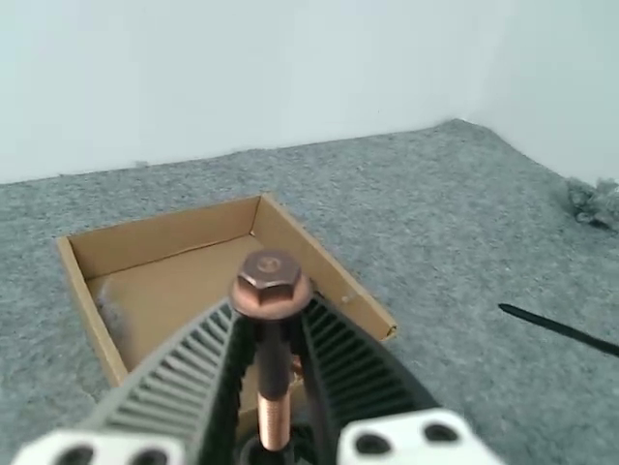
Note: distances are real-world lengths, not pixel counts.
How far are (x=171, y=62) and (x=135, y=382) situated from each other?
0.487m

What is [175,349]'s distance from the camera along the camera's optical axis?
0.319ft

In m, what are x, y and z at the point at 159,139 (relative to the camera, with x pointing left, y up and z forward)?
(0.181, 0.117, 0.561)

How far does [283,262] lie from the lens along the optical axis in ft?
0.380

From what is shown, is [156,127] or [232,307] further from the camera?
[156,127]

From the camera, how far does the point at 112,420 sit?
0.261 ft

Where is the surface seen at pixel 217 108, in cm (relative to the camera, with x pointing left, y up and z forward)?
(11.0, 16.3, 57.7)

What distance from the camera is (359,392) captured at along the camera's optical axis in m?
0.087

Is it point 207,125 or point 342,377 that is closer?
point 342,377

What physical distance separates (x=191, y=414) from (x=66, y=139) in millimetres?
502

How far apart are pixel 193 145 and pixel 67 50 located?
185 mm

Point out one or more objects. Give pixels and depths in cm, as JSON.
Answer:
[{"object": "copper bolt", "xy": [269, 291], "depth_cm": 11.0}]

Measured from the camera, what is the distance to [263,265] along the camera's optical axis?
11.4 cm

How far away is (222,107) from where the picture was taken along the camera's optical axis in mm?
581

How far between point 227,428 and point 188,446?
0.058 ft

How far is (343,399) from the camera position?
3.37 inches

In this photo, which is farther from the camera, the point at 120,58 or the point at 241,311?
the point at 120,58

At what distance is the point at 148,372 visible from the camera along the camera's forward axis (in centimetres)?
9.0
